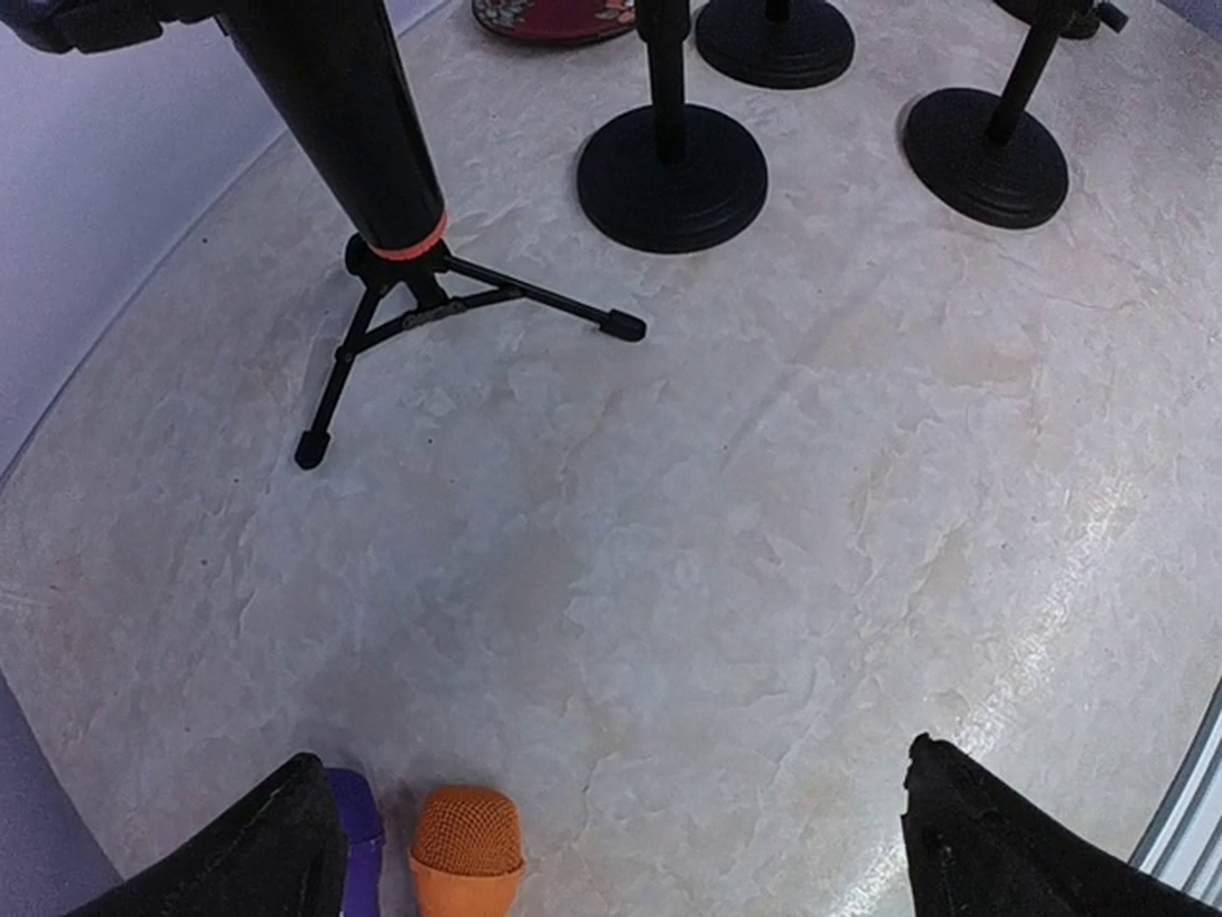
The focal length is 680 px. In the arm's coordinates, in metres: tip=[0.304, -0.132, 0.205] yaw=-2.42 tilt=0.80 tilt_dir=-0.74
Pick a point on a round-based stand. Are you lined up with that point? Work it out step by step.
Round-based stand: pixel (778, 42)
Going straight down, the gripper lands at: (672, 725)
Error right in the picture ~ 0.096 m
Error up in the picture ~ 0.403 m
Picture right, in the arm's axes = (cos(yaw), sin(yaw)) = (cos(-2.42), sin(-2.42)) = (-0.751, -0.661)
Picture up, in the arm's axes = (-sin(yaw), cos(yaw)) = (0.661, -0.751)
Move = error right * picture right + error up * picture up = 0.096 * (-0.751, -0.661) + 0.403 * (0.661, -0.751) = (0.194, -0.366) m
Goal = tip + move = (0.304, -0.132) + (0.194, -0.366) = (0.498, -0.498) m
Distance to move = sqrt(0.194**2 + (-0.366)**2) = 0.414 m
Lined up (within 0.02 m)? 0.414 >= 0.02, so no
